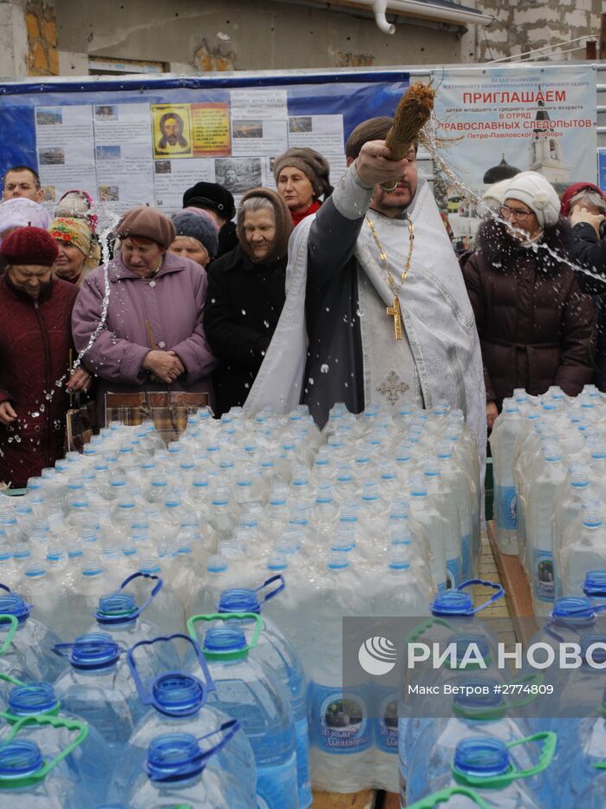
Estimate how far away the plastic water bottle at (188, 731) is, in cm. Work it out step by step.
Edge pixels: (183, 633), (183, 808)
Real size ≈ 23.5 cm
Apparent size = 808 − 633 = 175 px
Focal length ≈ 1050 px
Depth = focal length × real size ÷ apparent size = 1050 × 23.5 ÷ 175 = 141.0 cm
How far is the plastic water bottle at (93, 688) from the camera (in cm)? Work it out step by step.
Edge pixels: (78, 636), (117, 744)
Real size ≈ 17.4 cm
Apparent size = √((117 − 78)² + (744 − 636)²) = 115 px
Depth = focal length × real size ÷ apparent size = 1050 × 17.4 ÷ 115 = 158.9 cm
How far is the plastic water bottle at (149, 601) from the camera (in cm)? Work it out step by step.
Edge pixels: (131, 573), (183, 629)
Real size ≈ 15.2 cm
Apparent size = √((183 − 131)² + (629 − 573)²) = 76 px
Depth = focal length × real size ÷ apparent size = 1050 × 15.2 ÷ 76 = 210.0 cm
